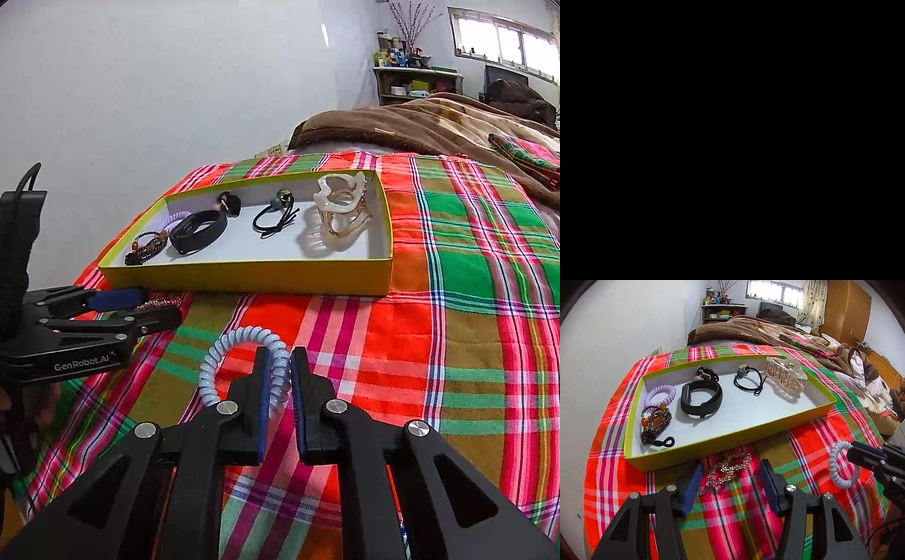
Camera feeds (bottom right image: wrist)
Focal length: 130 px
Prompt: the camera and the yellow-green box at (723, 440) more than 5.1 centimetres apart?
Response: Yes

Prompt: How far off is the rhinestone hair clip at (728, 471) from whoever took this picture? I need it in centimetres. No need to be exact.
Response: 11

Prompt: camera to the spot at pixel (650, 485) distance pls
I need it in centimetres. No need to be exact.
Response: 10

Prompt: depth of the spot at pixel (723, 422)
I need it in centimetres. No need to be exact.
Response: 15

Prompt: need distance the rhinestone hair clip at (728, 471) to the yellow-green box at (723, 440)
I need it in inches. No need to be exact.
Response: 1

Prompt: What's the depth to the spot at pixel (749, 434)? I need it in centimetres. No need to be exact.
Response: 12

